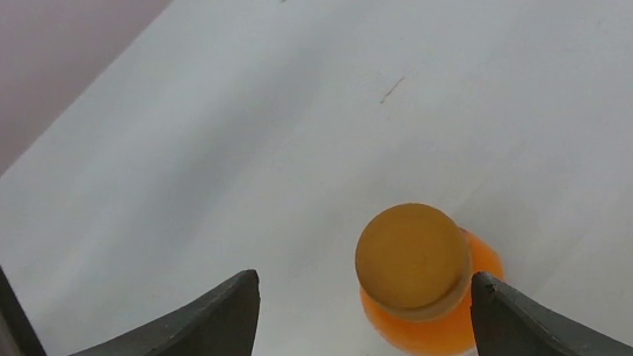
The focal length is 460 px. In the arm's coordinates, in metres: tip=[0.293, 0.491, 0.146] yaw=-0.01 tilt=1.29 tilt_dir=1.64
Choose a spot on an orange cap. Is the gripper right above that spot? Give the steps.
Orange cap: pixel (410, 259)
Spot straight below the gripper: (372, 290)
Error right in the picture ~ 0.014 m
Error up in the picture ~ 0.010 m
Picture right, in the arm's axes = (cos(yaw), sin(yaw)) = (cos(-0.01), sin(-0.01)) = (1.000, -0.010)
Picture up, in the arm's axes = (-sin(yaw), cos(yaw)) = (0.010, 1.000)
Move = error right * picture right + error up * picture up = 0.014 * (1.000, -0.010) + 0.010 * (0.010, 1.000) = (0.014, 0.010) m
Target = tip + move = (0.293, 0.491) + (0.014, 0.010) = (0.307, 0.501) m
Length of the move = sqrt(0.014**2 + 0.010**2) = 0.017 m
Lined up (within 0.02 m)? 0.017 < 0.02, so yes
